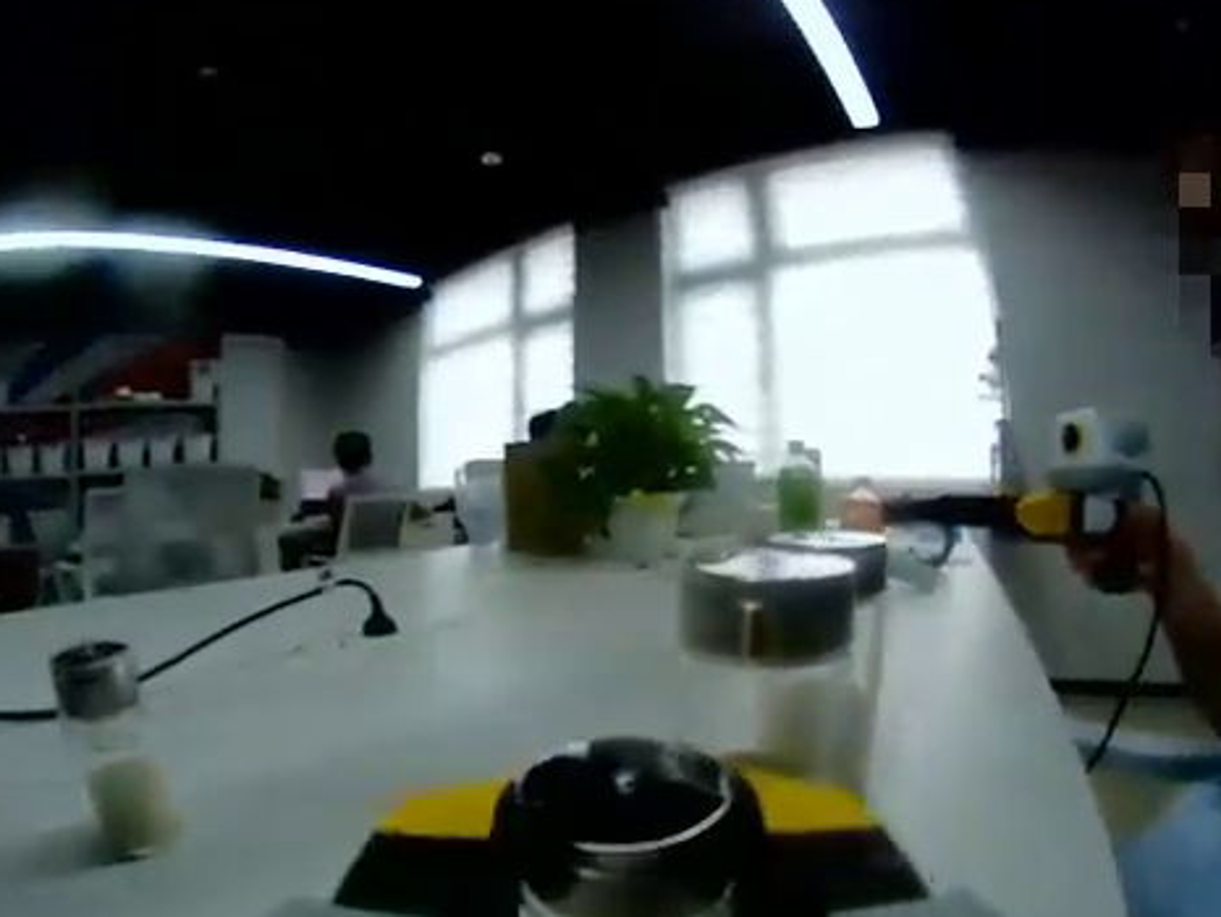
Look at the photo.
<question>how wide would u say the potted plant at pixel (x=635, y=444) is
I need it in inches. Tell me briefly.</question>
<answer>The potted plant at pixel (x=635, y=444): about 11.7 inches.</answer>
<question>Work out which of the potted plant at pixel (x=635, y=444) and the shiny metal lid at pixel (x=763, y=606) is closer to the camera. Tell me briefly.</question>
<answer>That would be the shiny metal lid.</answer>
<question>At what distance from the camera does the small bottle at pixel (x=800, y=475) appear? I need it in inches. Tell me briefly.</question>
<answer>Depth: 32.4 inches.</answer>
